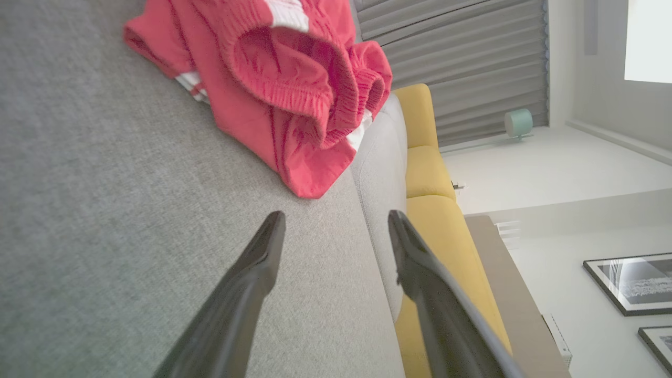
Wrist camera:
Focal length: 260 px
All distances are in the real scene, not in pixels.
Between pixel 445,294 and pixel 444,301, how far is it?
0.002m
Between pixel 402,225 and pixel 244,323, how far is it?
0.062m
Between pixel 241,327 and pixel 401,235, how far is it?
0.058m
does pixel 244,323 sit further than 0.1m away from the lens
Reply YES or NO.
NO
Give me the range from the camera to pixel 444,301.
0.066m
